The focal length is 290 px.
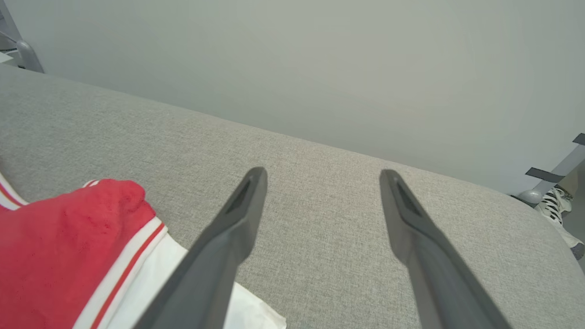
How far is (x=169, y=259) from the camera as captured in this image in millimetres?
225

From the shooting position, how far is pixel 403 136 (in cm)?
52.6

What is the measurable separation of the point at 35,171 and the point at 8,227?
11.3 centimetres

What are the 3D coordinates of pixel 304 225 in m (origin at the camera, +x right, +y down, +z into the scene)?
(0.011, 0.056, 0.269)

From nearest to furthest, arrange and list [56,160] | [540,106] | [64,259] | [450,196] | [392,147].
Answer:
[64,259]
[56,160]
[450,196]
[540,106]
[392,147]

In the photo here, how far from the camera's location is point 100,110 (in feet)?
1.166

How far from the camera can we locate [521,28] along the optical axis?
350 mm

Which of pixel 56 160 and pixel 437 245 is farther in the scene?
pixel 56 160

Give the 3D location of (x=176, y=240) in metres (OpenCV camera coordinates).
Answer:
(-0.094, 0.062, 0.241)

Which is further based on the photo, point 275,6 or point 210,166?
point 275,6

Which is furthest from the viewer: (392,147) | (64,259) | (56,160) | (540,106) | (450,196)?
(392,147)

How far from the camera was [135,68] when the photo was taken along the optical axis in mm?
619

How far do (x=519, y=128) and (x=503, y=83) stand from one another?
9.7 cm

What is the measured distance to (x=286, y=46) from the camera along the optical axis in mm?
477

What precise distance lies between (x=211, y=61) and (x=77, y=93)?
233 millimetres

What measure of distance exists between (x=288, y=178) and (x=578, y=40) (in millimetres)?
430

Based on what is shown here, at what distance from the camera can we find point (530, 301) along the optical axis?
0.808 ft

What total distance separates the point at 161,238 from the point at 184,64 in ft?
1.435

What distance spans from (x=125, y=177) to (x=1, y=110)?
0.630ft

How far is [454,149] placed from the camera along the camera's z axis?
20.08 inches

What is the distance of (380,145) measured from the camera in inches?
21.75

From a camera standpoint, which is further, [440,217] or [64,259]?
[440,217]

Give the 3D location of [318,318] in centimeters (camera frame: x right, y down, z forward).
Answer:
(1.9, 11.3, 21.2)
